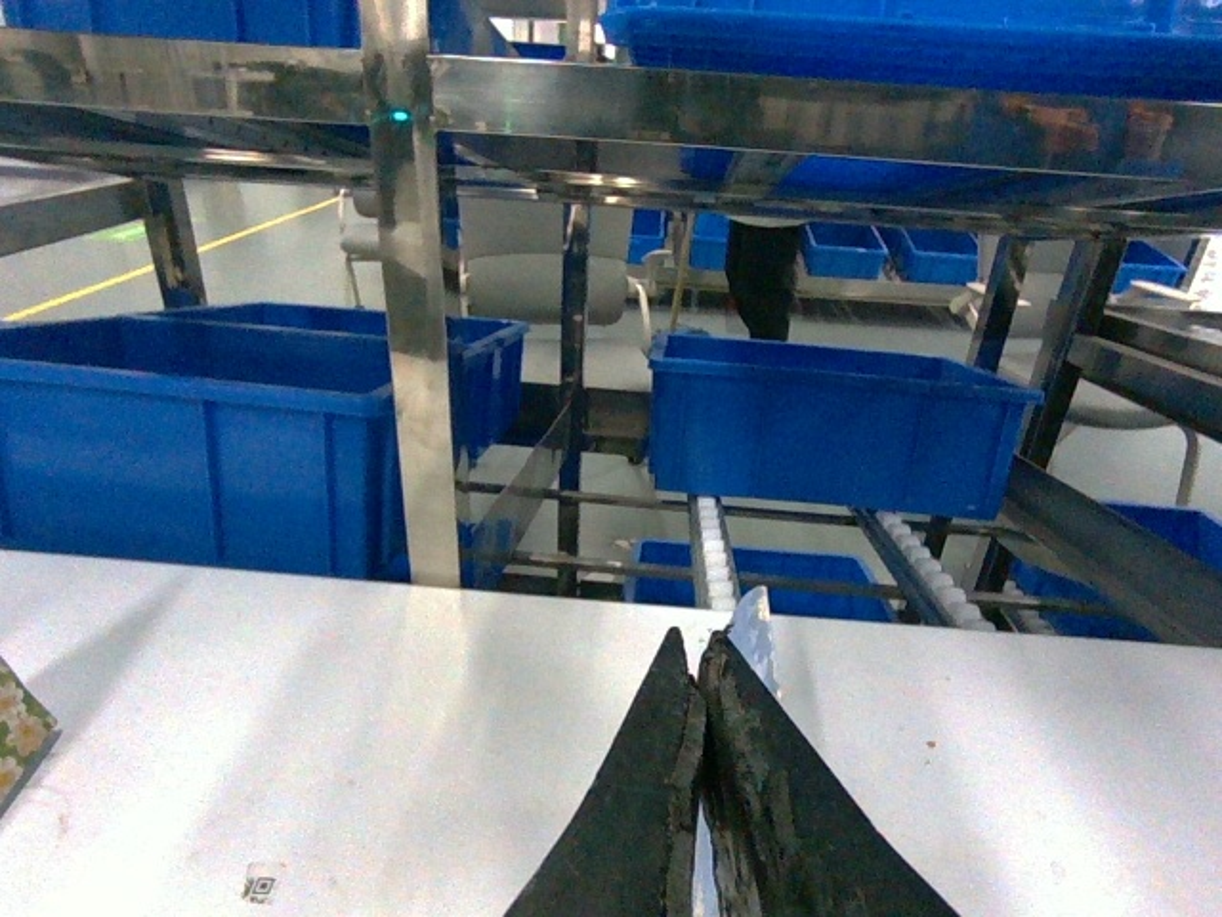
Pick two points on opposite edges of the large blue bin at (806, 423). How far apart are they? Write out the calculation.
Physical span ≈ 44.4 cm
Opposite edges: (652, 410), (1014, 442)
Span in the image = √((1014 - 652)² + (442 - 410)²) = 363 px
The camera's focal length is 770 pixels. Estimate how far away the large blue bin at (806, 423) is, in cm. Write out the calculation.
Distance from the camera = focal length × physical span / span in the image = 770 × 44.4 / 363 = 94.2 cm
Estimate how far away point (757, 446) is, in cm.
94.4
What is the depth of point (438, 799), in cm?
40.8
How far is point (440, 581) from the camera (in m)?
0.557
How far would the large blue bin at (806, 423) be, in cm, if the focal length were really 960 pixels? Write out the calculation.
Distance from the camera = focal length × physical span / span in the image = 960 × 44.4 / 363 = 117.4 cm
